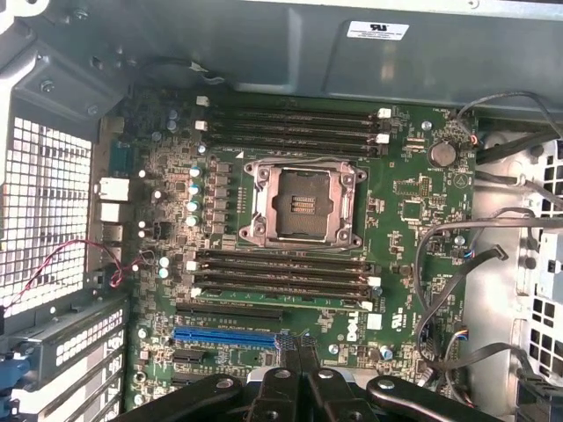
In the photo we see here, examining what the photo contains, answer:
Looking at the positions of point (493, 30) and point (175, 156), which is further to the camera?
point (175, 156)

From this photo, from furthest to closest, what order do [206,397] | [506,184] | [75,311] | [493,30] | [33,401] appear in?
1. [506,184]
2. [75,311]
3. [33,401]
4. [493,30]
5. [206,397]

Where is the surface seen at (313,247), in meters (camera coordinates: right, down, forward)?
(0.028, 0.027, 0.294)

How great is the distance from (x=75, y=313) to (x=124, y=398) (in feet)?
0.372

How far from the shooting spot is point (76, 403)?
9.12 inches

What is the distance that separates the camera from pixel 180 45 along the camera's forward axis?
0.729 feet

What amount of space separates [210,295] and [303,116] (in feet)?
0.548

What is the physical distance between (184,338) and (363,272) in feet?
0.530

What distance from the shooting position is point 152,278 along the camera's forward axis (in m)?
0.301

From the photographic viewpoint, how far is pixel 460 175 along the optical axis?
293mm

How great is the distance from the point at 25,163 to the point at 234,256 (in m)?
0.160

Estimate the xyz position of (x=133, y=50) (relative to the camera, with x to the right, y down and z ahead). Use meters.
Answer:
(-0.099, -0.110, 0.230)

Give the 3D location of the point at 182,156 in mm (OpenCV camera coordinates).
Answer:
(-85, -51, 299)

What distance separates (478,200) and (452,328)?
0.116 meters

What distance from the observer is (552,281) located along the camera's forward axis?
0.215 m

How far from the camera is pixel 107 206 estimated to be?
27.3cm

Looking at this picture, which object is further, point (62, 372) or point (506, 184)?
point (506, 184)

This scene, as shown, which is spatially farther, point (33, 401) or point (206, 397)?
point (33, 401)

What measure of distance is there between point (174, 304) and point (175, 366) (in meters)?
0.054

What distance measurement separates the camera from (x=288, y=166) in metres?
0.294

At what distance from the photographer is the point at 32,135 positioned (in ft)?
0.660

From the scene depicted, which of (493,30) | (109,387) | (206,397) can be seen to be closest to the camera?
(206,397)

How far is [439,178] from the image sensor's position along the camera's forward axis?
0.294 meters
